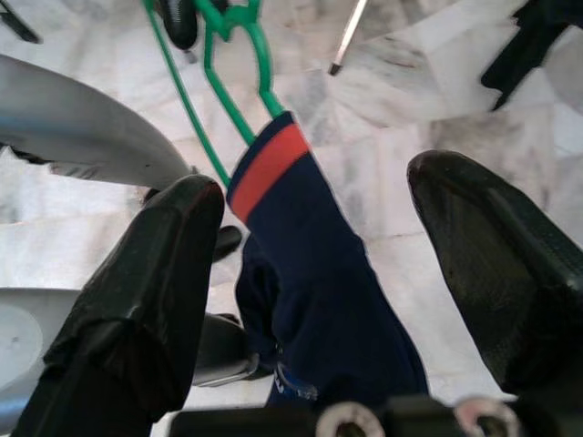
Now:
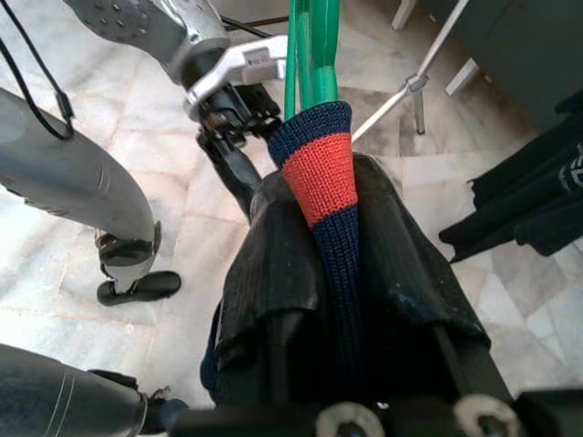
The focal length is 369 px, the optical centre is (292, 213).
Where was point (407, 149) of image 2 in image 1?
[415, 15]
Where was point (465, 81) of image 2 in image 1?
out of view
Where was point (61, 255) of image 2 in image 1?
hidden
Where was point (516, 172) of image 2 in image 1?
out of view
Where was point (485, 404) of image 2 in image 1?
on the gripper
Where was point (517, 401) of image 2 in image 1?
on the gripper
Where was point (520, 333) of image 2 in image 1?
out of view
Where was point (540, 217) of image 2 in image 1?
out of view
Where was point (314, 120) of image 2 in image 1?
moved
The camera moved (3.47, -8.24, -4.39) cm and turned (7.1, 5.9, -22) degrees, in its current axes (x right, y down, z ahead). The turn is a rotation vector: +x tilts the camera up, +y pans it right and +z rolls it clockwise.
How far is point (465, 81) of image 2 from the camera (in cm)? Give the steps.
In image 1: out of view, so can't triangulate
Depth by eye ≈ 130.9 cm
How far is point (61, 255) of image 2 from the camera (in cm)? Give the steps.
In image 1: hidden, so can't triangulate
Depth by eye ≈ 88.5 cm
